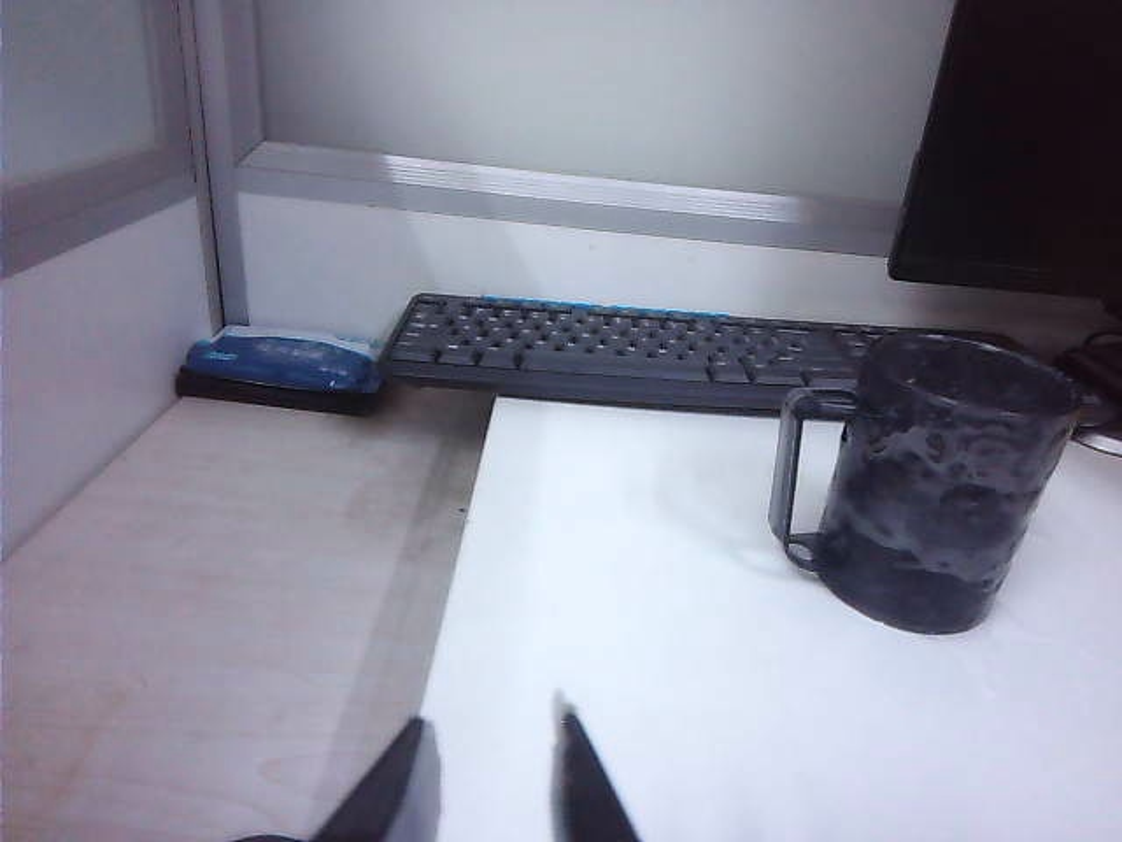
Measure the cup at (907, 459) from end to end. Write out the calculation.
Actual size ≈ 12.1 cm
Edge pixels: (844, 600), (963, 339)
Size in the image = √((963 − 844)² + (600 − 339)²) = 287 px
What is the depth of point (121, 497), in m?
0.430
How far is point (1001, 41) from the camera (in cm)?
42.1
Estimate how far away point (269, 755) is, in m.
0.297
